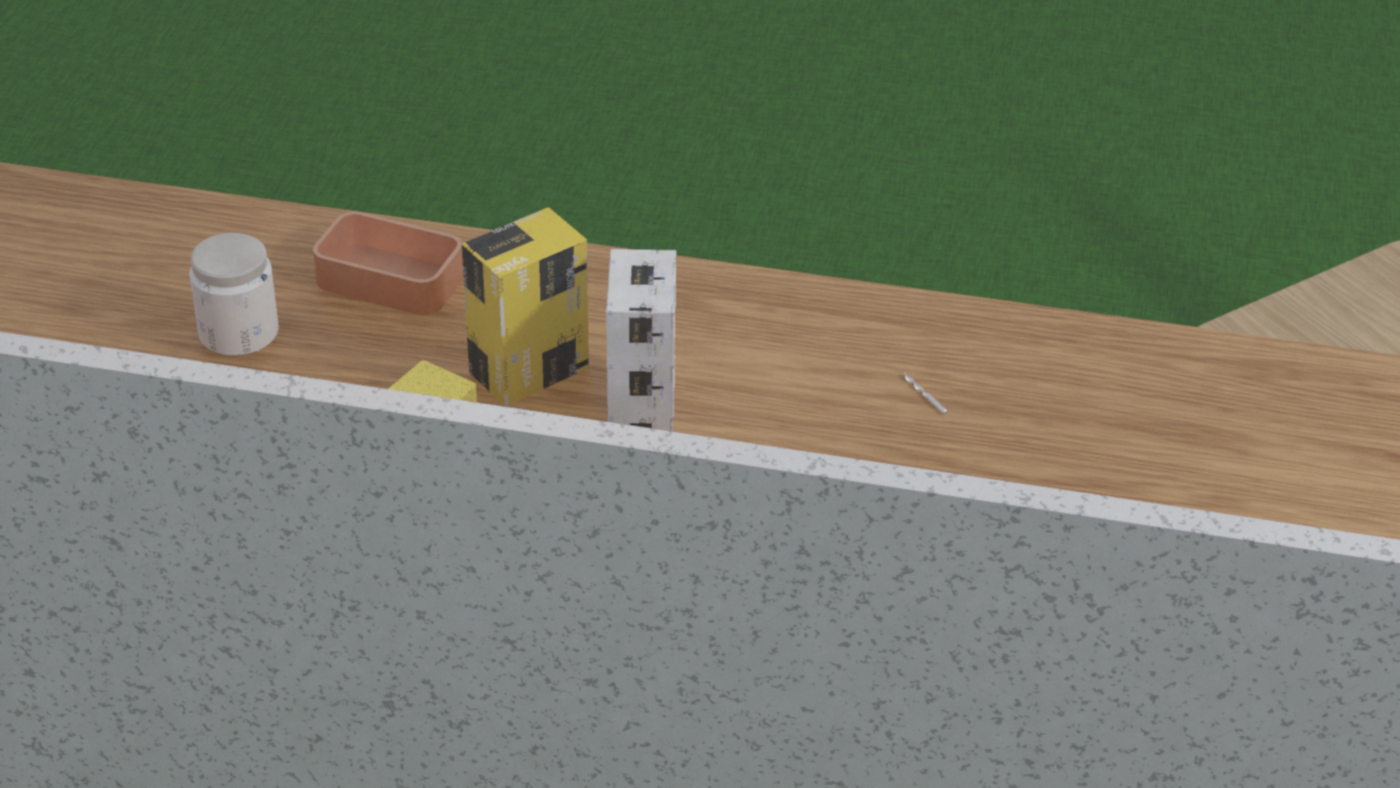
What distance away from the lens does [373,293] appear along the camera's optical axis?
8.074ft

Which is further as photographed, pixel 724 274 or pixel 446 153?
pixel 446 153

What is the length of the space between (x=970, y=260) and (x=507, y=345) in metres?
1.849

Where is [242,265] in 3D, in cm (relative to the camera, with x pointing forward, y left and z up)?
(235.1, 43.5, 12.2)

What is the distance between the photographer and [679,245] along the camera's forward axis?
13.314 feet

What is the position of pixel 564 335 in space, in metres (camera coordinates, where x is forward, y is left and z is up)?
(2.347, 0.129, 0.056)

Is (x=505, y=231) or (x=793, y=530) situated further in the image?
(x=505, y=231)

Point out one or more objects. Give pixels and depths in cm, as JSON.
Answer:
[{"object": "tray", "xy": [388, 263], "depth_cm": 251.5}]

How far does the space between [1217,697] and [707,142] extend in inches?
111.39

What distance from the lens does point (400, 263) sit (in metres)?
2.516

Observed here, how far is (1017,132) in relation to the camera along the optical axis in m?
4.325

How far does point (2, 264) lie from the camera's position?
2.510m

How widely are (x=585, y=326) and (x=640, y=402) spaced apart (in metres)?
0.117

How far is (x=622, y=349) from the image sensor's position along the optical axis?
224.5 cm

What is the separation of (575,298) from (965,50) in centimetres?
234.2

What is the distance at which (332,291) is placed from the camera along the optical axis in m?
2.480

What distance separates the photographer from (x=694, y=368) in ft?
7.869

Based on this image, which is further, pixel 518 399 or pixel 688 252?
pixel 688 252
